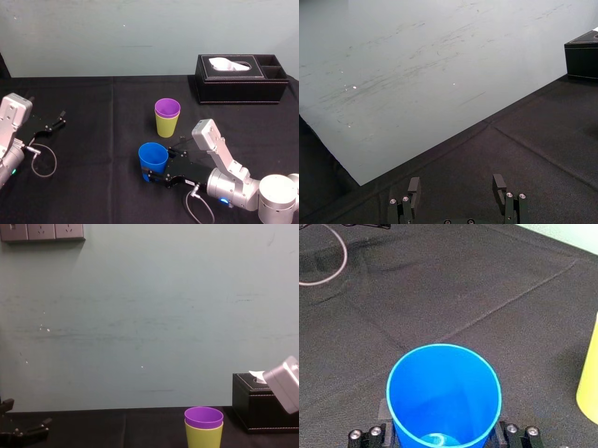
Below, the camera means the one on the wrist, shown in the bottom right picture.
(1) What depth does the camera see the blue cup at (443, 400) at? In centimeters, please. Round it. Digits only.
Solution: 19
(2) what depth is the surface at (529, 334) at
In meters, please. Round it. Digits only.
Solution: 0.32
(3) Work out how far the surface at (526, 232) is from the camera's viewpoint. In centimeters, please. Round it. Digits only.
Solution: 52
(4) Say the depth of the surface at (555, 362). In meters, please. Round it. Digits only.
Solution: 0.29
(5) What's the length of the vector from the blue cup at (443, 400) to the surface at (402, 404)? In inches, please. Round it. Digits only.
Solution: 1
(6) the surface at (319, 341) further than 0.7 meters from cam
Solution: no
